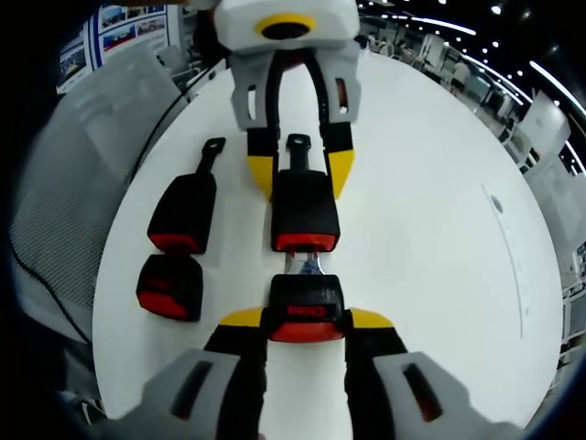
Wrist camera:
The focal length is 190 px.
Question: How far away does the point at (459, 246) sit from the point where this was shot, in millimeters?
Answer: 172 mm.

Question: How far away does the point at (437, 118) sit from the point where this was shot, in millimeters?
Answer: 363 mm.

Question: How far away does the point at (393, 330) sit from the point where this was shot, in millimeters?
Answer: 77 mm.

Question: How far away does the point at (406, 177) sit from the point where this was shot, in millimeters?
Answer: 216 mm.

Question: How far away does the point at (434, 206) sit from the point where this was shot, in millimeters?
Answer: 197 mm.

